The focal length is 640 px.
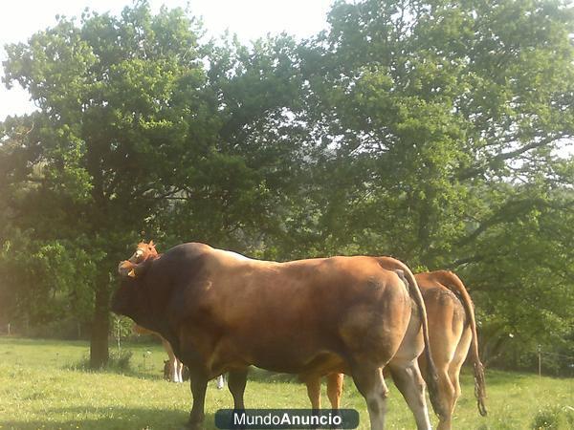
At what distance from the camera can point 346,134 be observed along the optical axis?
22078mm

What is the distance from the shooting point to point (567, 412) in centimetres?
1091

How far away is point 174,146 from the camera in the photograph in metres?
21.5

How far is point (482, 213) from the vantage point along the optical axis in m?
22.9

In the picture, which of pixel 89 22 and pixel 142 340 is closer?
pixel 89 22

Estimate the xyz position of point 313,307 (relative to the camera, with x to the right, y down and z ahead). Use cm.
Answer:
(30, 105, 731)

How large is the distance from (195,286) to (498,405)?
1090 centimetres

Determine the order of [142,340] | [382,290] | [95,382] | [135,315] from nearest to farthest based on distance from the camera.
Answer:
[382,290] → [135,315] → [95,382] → [142,340]

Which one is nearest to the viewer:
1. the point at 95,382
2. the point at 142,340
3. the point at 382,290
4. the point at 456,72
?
the point at 382,290

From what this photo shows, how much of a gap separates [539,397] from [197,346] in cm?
1480

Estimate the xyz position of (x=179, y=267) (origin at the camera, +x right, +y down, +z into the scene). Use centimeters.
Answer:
(-147, 71, 877)

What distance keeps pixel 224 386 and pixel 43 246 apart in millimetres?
7848

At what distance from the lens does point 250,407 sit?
10961mm

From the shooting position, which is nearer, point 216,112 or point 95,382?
point 95,382

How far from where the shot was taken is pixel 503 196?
22.5 metres

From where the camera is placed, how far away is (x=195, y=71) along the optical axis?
74.9ft

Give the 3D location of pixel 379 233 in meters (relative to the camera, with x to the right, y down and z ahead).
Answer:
(3.15, 0.64, 21.92)

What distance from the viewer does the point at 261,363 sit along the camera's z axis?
768 cm

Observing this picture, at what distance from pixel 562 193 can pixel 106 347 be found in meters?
16.8

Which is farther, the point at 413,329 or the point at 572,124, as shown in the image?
the point at 572,124

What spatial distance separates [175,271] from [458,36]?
52.7ft

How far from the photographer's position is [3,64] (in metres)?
21.4

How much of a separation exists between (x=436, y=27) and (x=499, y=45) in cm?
253
